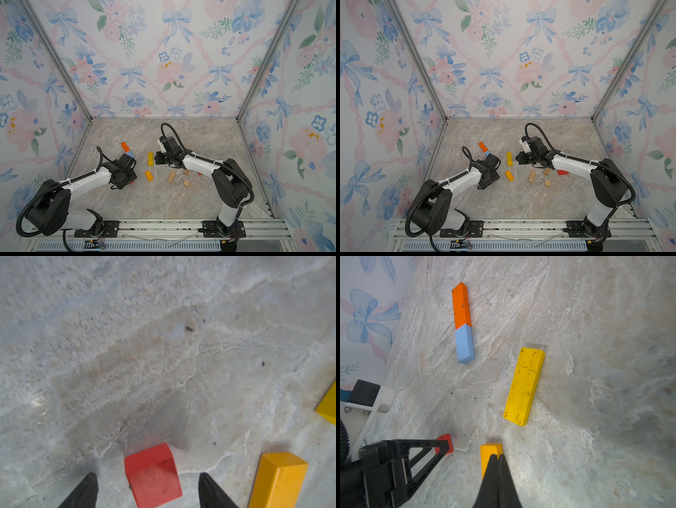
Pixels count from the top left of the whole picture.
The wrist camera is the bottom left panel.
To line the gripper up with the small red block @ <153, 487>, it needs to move 0.1 in right.
